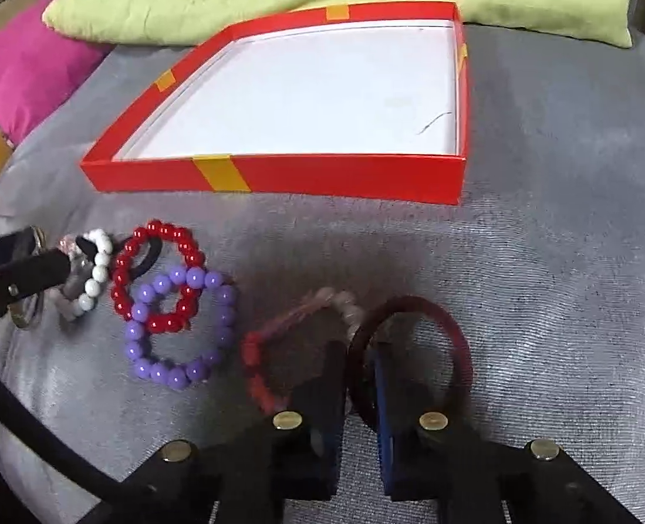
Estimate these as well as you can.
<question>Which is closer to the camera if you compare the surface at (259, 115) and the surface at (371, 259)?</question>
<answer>the surface at (371, 259)</answer>
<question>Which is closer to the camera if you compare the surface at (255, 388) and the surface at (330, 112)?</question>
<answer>the surface at (255, 388)</answer>
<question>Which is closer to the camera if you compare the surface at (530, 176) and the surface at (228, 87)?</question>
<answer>the surface at (530, 176)</answer>
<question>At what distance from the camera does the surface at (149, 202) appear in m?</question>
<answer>0.221 m</answer>
